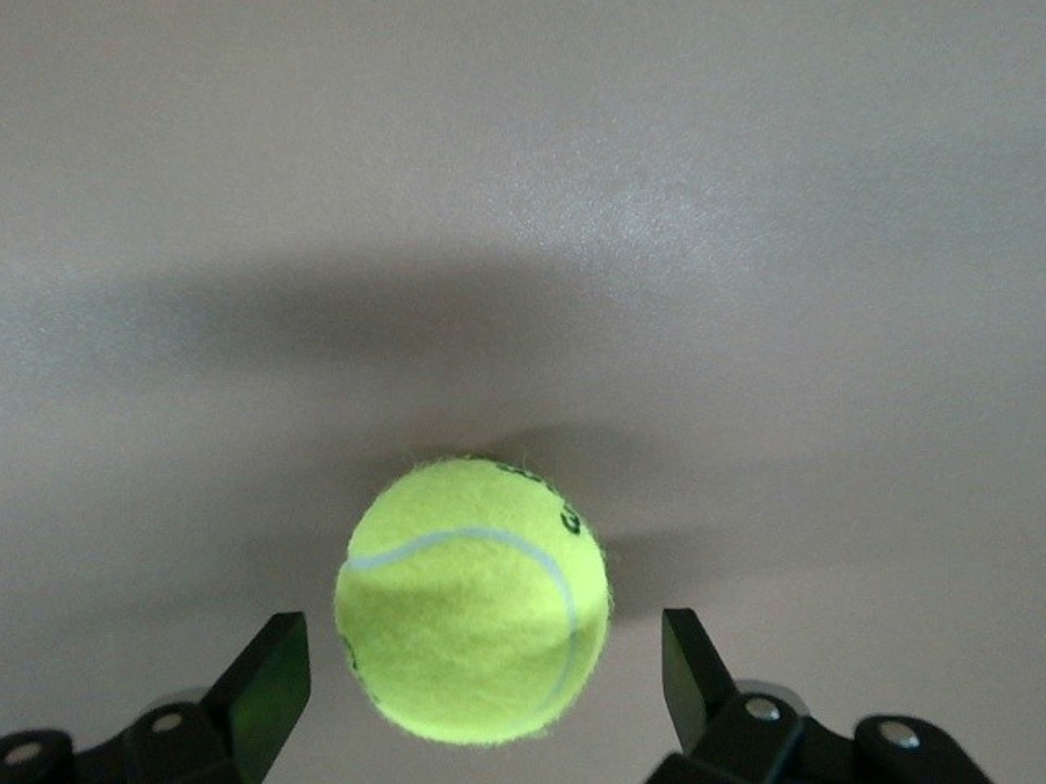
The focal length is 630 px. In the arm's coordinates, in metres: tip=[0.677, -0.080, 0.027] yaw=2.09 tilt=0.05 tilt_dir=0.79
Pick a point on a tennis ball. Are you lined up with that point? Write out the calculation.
Tennis ball: pixel (474, 592)
Spot straight below the gripper: (485, 624)
Error right in the image ≈ -0.001 m
Error up in the image ≈ 0.022 m
Image right, in the arm's axes = (cos(yaw), sin(yaw)) = (cos(2.09), sin(2.09)) = (-0.496, 0.868)
Image up, in the arm's axes = (-sin(yaw), cos(yaw)) = (-0.868, -0.496)
Move = error right · image right + error up · image up = -0.001 · (-0.496, 0.868) + 0.022 · (-0.868, -0.496) = (-0.019, -0.012) m
Target = tip + move = (0.677, -0.080) + (-0.019, -0.012) = (0.658, -0.092) m
Length of the move = √((-0.019)² + (-0.012)²) = 0.022 m
Lined up (within 0.02 m)? 0.022 ≥ 0.02, so no
